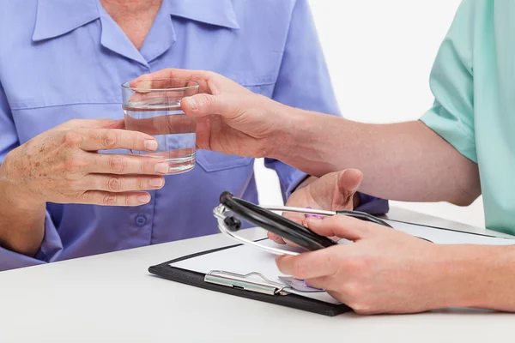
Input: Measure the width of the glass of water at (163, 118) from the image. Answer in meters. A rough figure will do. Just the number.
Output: 0.09
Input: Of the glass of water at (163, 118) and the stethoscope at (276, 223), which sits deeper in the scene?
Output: glass of water
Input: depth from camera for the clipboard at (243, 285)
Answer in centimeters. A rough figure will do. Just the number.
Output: 119
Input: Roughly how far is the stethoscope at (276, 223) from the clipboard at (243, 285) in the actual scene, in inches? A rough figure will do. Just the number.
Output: 6
